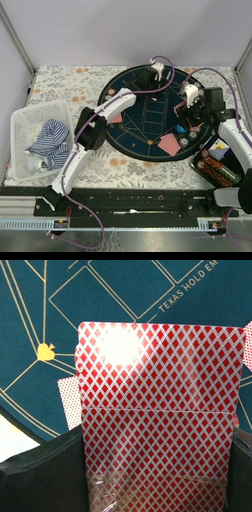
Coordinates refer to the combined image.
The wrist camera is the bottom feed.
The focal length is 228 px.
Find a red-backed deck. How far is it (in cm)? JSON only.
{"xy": [158, 392], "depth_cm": 9.1}
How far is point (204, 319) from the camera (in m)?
0.275
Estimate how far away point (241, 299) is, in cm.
27.4
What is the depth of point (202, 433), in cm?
9.4
